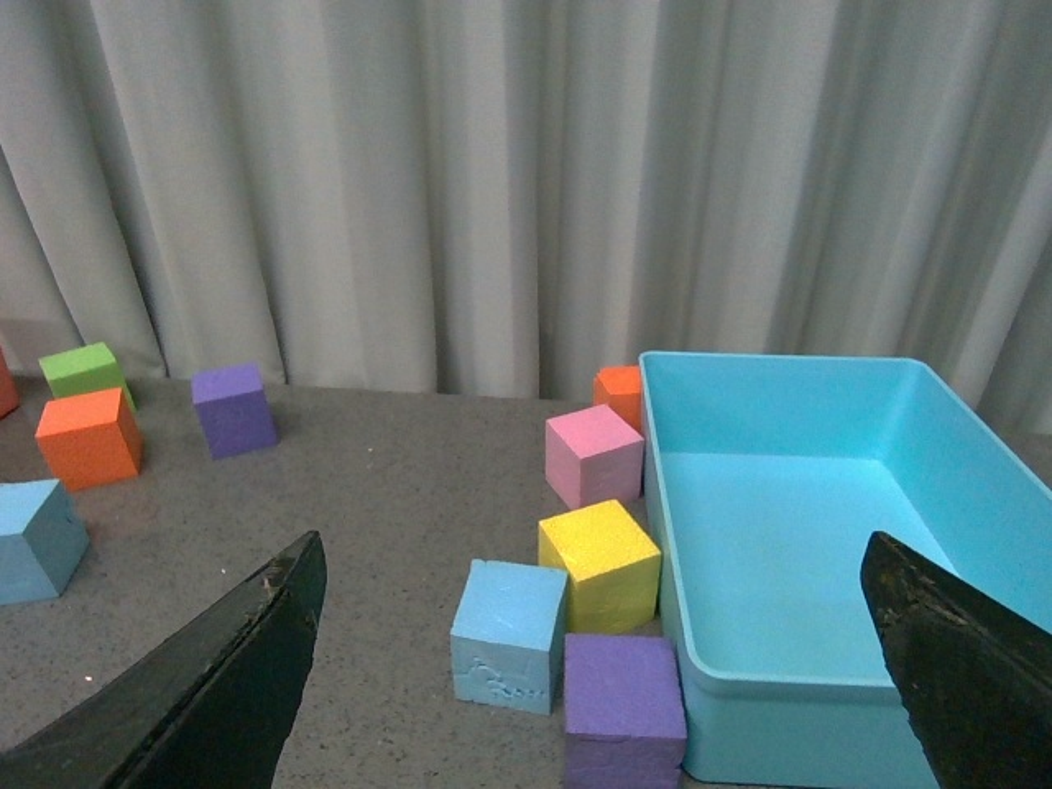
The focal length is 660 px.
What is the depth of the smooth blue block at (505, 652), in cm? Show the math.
Real span ≈ 8.3 cm
Edges: (499, 706), (516, 564)
Span in pixels = √((516 − 499)² + (706 − 564)²) = 143 px
Distance = focal length × real span / span in pixels = 660 × 8.3 / 143 = 38.3 cm
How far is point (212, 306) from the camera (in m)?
0.668
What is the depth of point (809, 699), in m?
0.290
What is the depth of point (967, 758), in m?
0.079
